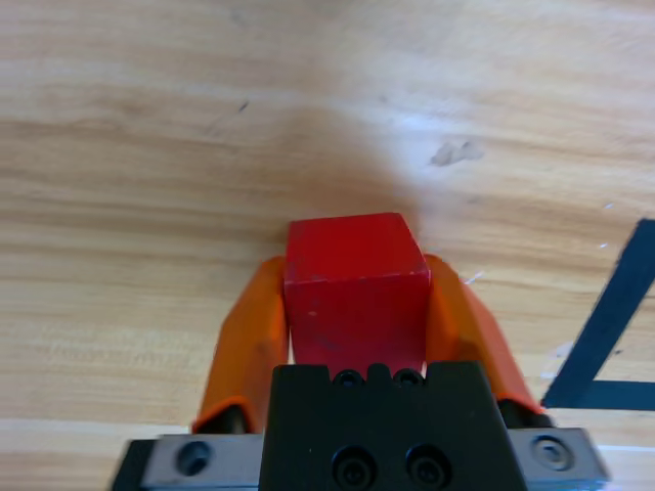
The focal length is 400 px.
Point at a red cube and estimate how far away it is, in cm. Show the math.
Position in the image: (355, 273)
Edge pixels: (284, 302), (429, 289)
Size in pixels = sqrt((429 - 284)^2 + (302 - 289)^2) = 146 px
Actual size: about 4.1 cm
Depth = focal length * actual size / size in pixels = 400 * 4.1 / 146 = 11.2 cm
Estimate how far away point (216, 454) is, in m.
0.074
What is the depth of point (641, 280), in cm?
16.3
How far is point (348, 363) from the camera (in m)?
0.125
